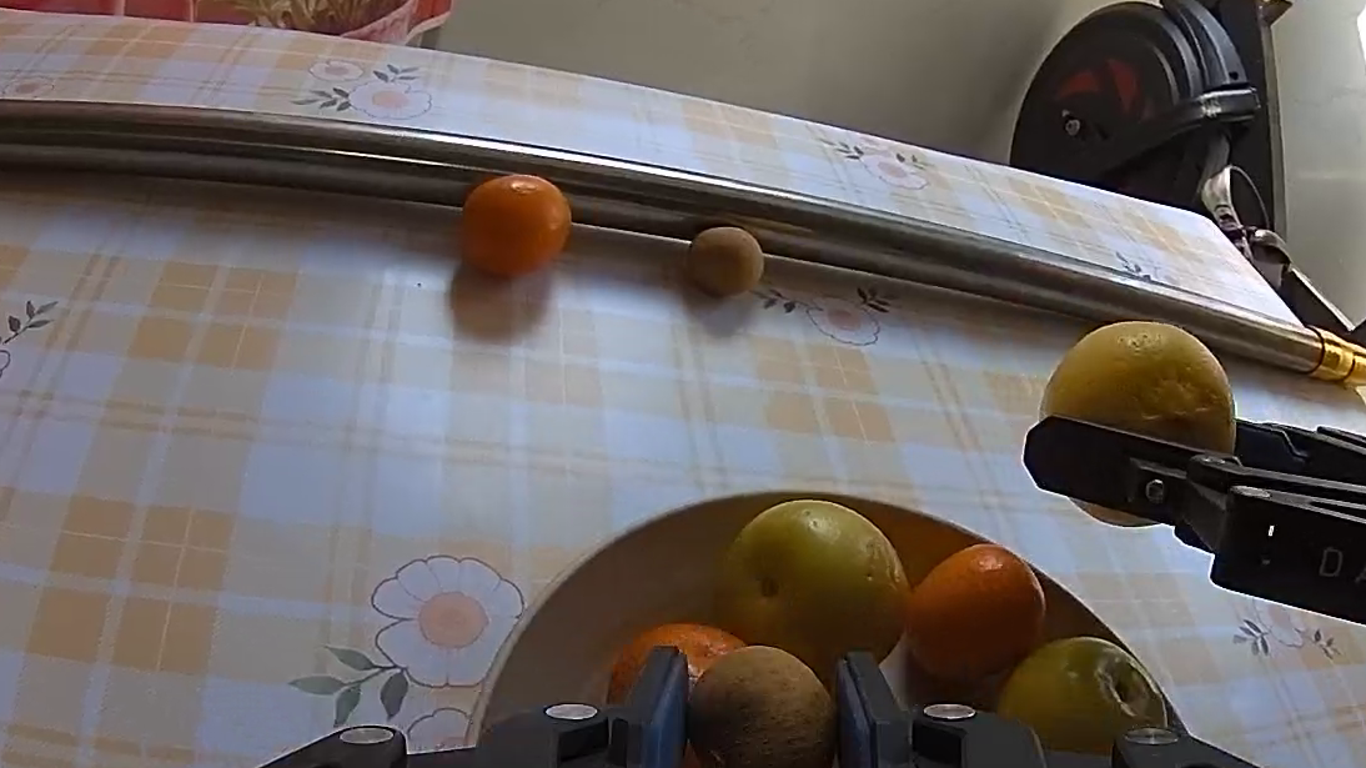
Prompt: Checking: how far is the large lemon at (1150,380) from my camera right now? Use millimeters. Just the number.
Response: 236

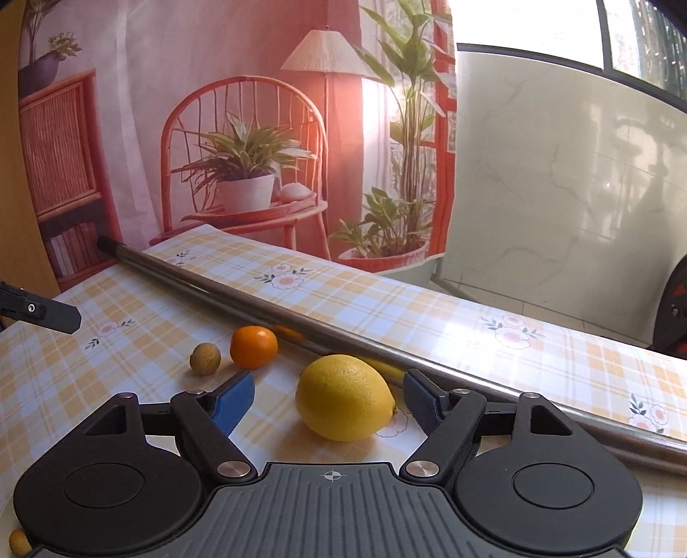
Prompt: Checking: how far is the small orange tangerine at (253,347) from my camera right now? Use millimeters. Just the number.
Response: 248

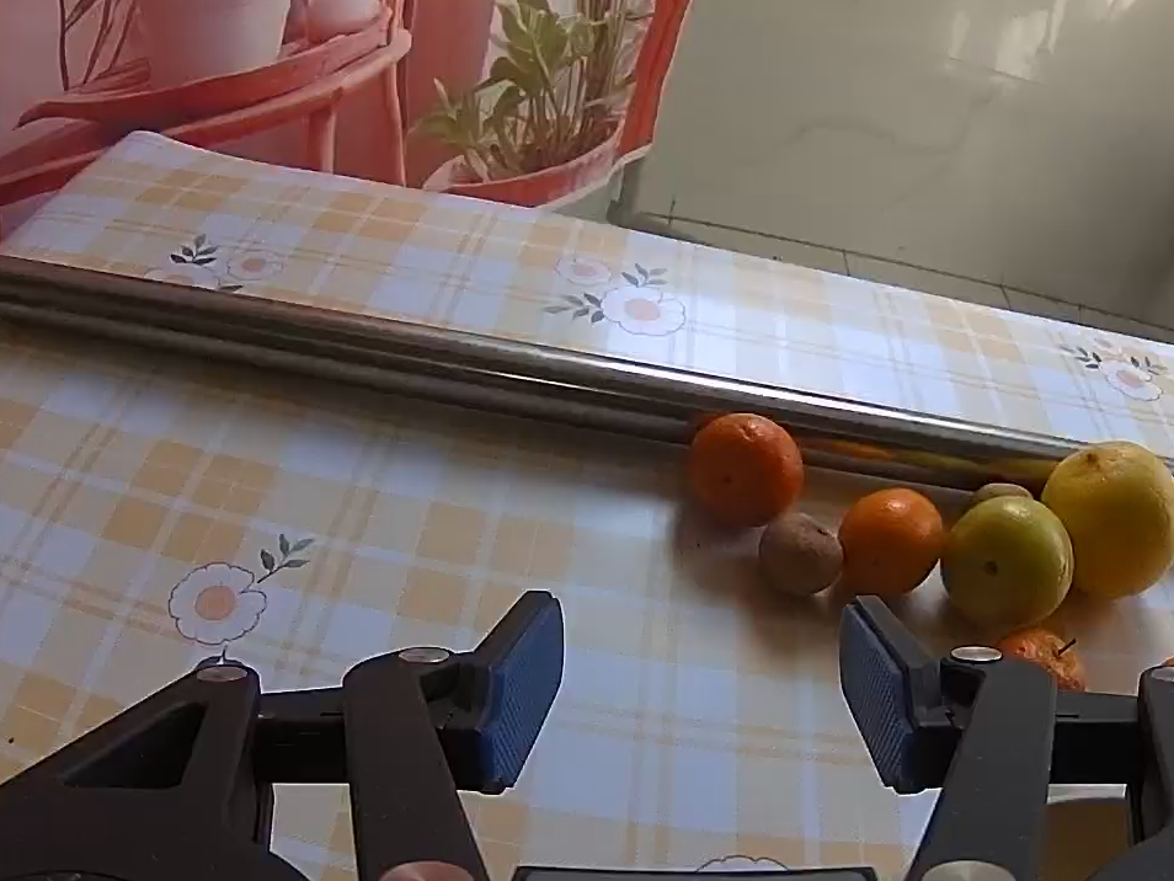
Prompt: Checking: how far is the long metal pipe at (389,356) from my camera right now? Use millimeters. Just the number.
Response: 318

